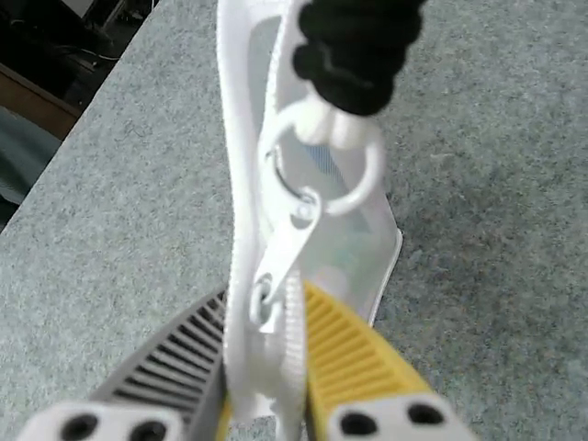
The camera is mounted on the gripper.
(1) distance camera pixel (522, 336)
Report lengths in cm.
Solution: 24.8
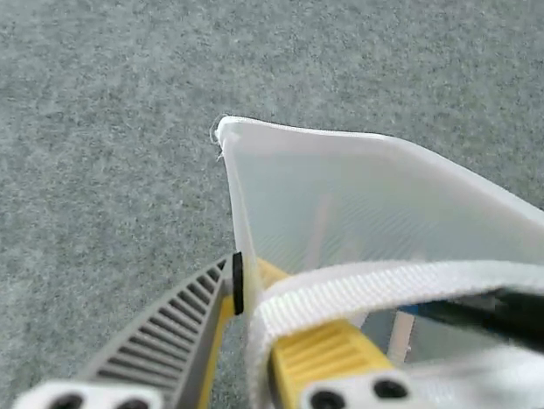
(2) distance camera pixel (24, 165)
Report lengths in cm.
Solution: 23.6
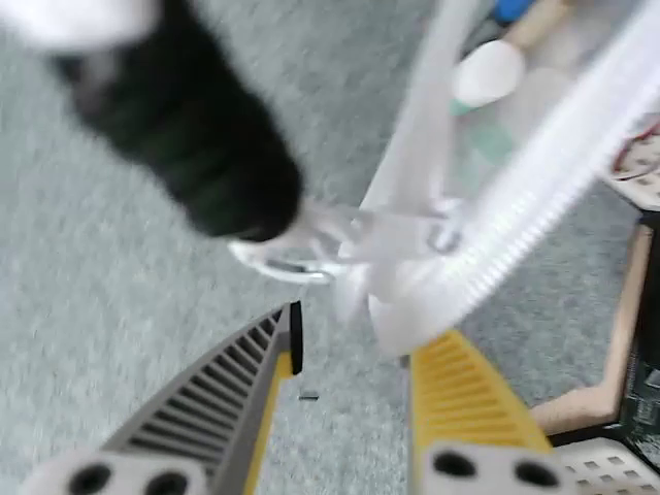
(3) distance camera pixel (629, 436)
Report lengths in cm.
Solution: 23.4
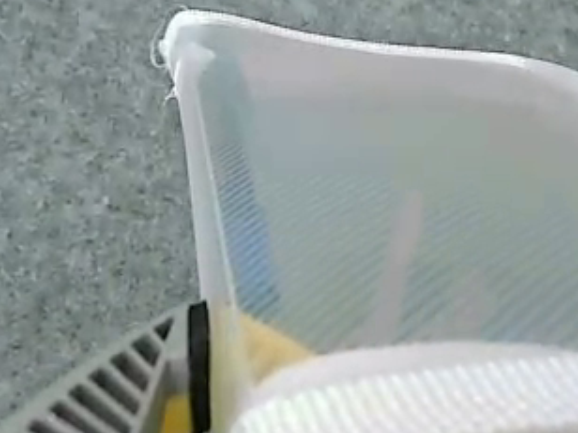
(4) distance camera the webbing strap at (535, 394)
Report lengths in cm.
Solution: 10.1
